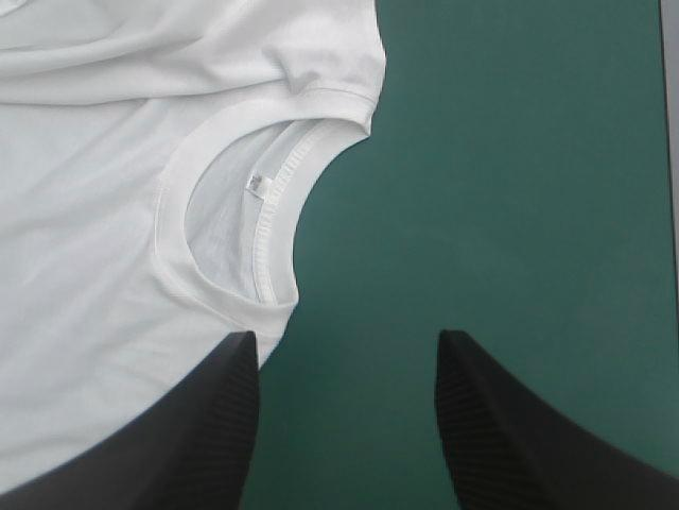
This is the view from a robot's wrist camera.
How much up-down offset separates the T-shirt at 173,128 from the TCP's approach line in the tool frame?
up by 9 mm

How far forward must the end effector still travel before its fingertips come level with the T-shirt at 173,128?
269 mm

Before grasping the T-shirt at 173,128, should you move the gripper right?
no

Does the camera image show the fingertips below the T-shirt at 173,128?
yes

